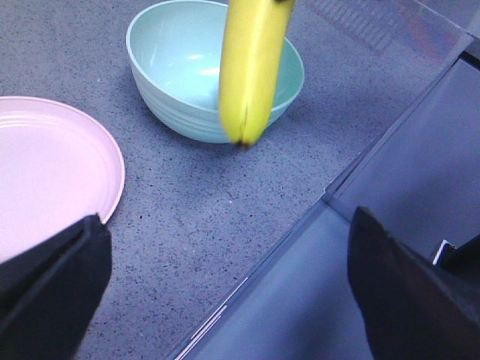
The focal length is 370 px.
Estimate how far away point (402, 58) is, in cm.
69.2
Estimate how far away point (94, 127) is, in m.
0.39
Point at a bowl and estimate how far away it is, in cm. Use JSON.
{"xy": [174, 37], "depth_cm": 46.4}
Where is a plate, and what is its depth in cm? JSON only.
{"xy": [62, 166], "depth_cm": 37.6}
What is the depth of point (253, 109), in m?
0.25
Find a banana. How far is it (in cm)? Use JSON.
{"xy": [257, 22], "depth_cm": 23.4}
